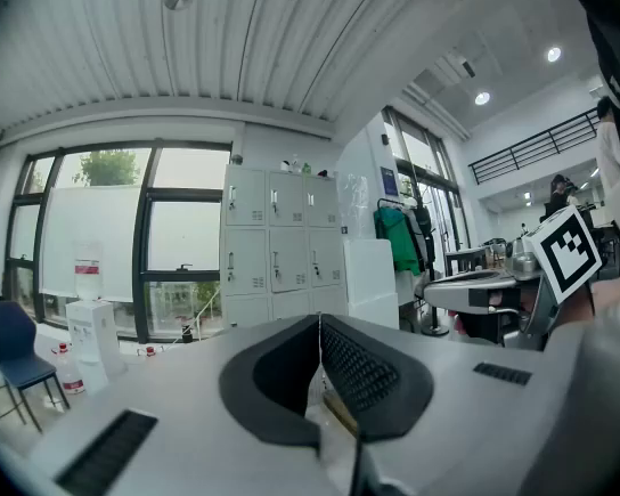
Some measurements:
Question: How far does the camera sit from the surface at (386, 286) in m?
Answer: 1.52 meters

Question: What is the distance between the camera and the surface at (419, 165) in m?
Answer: 3.51 meters

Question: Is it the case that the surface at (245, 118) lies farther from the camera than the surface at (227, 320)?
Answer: yes

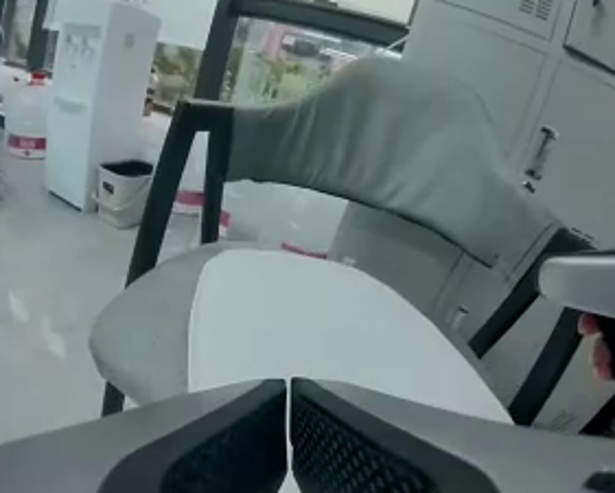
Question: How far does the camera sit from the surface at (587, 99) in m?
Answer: 0.57 meters

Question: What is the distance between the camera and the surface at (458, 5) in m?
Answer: 0.59 meters

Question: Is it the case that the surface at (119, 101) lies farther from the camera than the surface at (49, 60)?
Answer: no

